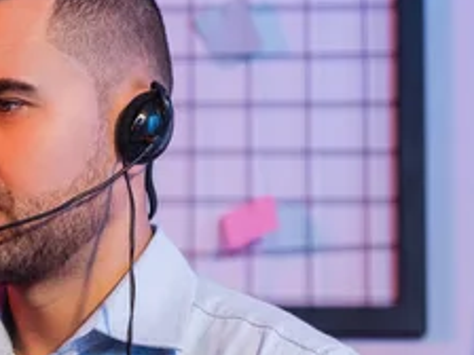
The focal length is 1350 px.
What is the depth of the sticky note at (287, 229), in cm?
199.3
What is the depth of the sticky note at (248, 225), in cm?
199.7
